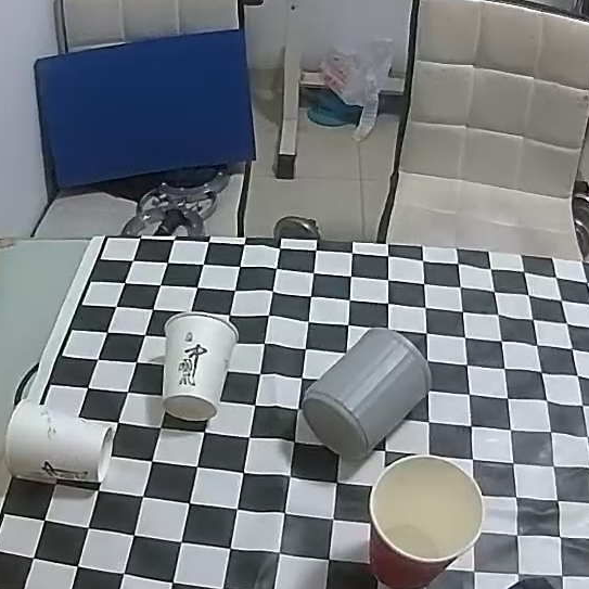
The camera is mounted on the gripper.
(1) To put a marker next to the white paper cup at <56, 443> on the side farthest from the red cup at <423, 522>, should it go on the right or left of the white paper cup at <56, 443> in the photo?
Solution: left
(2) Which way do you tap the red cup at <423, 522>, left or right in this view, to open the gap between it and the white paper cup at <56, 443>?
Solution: right
